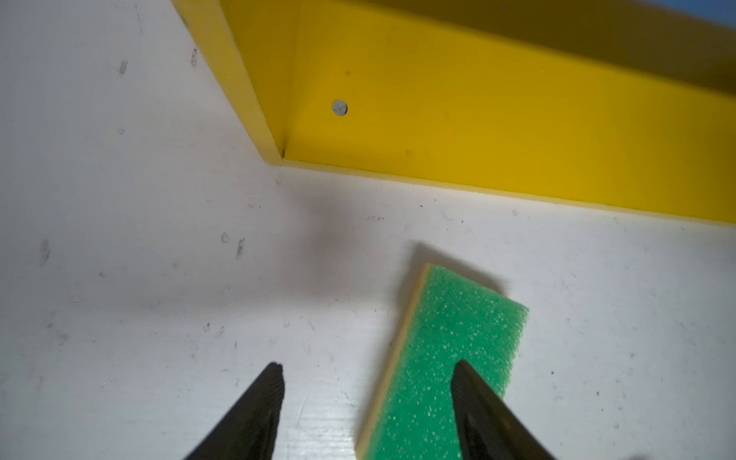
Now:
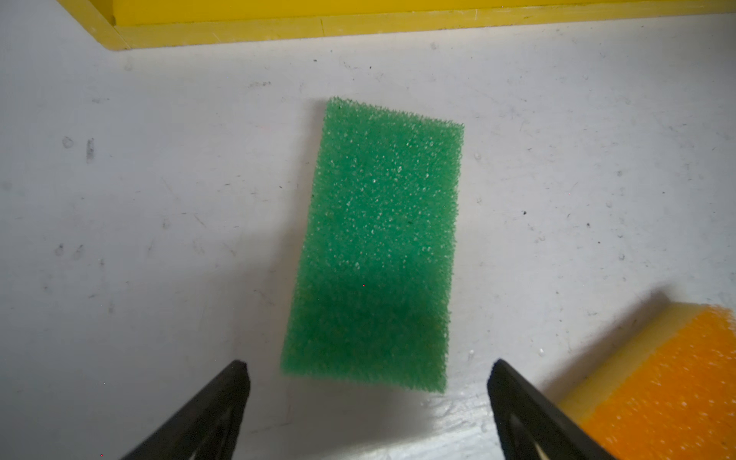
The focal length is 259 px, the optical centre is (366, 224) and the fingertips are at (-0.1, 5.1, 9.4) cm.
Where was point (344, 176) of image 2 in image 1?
[434, 333]
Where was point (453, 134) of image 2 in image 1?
[520, 315]
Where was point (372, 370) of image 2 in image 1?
out of view
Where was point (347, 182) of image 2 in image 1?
[435, 339]
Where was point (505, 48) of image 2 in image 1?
[570, 226]
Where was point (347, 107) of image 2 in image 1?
[446, 276]
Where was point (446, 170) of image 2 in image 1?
[508, 344]
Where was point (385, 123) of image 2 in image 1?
[472, 295]
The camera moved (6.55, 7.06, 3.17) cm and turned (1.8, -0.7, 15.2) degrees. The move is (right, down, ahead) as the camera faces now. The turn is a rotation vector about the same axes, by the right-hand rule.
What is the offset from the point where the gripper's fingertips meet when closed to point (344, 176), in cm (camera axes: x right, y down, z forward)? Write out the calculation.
In image 1: (434, 333)
Lens distortion: small, but non-square pixels can throw off triangulation
Estimated depth: about 11.6 cm
Right of the camera: about -1.0 cm
Down from the camera: about -2.0 cm
Offset = (right, down, depth) - fingertips = (-1.0, -2.0, 11.6) - (-0.1, 5.1, 9.4) = (-0.9, -7.1, 2.2) cm
Between the fingers? no
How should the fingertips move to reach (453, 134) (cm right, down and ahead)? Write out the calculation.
In image 1: (520, 315)
Lens distortion: small, but non-square pixels can throw off triangulation
Estimated depth: about 12.7 cm
Right of the camera: about 4.3 cm
Down from the camera: about -4.1 cm
Offset = (right, down, depth) - fingertips = (4.3, -4.1, 12.7) - (-0.1, 5.1, 9.4) = (4.4, -9.2, 3.3) cm
Between the fingers? no
